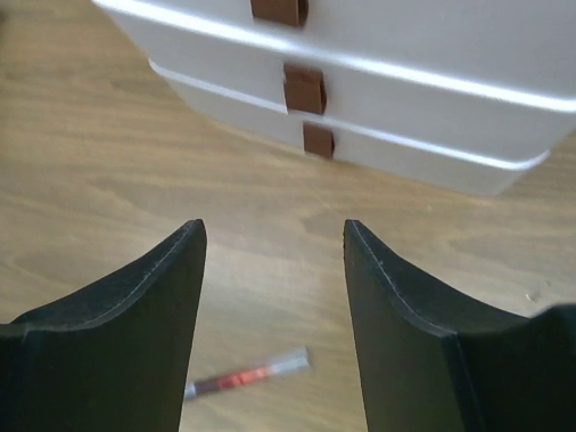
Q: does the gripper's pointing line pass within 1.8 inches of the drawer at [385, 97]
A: no
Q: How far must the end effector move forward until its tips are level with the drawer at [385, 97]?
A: Roughly 0.095 metres ahead of the tips.
